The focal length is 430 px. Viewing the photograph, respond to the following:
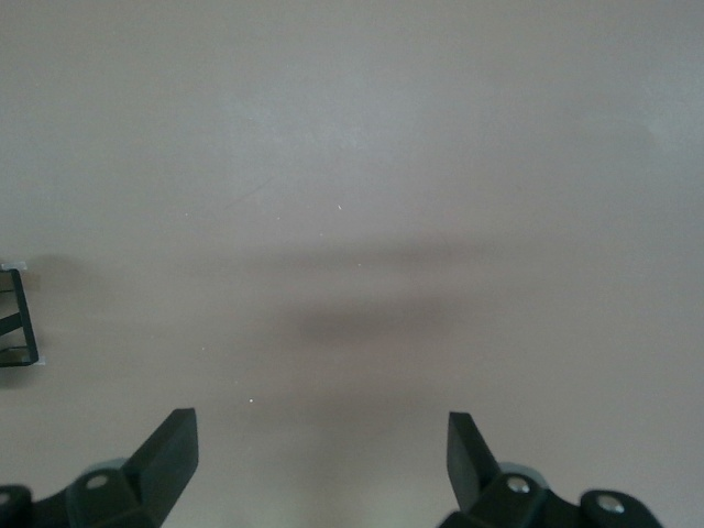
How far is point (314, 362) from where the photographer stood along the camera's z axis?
596mm

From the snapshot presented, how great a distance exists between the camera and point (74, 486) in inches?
4.27

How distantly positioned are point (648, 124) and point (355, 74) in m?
0.384

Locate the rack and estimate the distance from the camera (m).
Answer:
(14, 319), 0.555 m

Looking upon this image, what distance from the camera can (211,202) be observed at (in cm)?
54.7

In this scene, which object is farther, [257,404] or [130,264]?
[257,404]

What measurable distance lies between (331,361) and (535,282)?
0.301 m

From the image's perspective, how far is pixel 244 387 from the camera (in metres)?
0.600

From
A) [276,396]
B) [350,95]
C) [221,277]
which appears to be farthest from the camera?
[276,396]

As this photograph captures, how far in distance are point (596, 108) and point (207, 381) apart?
0.634 meters

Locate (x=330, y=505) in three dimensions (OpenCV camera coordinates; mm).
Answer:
(-37, 365, 644)

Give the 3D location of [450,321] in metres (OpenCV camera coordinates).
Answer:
(0.132, 0.078, 0.590)

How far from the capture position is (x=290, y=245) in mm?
562

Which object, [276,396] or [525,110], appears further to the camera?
[276,396]

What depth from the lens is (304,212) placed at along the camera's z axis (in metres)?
0.553

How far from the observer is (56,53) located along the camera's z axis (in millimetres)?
506

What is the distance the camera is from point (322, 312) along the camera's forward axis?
0.581 meters

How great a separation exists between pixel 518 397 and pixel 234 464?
428 millimetres
